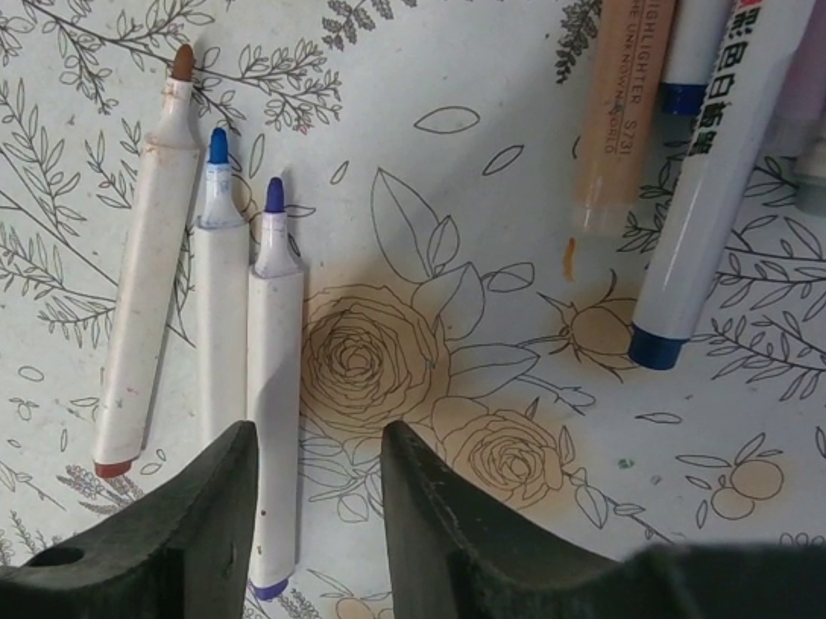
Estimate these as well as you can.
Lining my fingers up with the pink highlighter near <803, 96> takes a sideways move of 78mm right.
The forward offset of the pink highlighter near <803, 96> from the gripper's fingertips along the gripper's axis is 16mm.
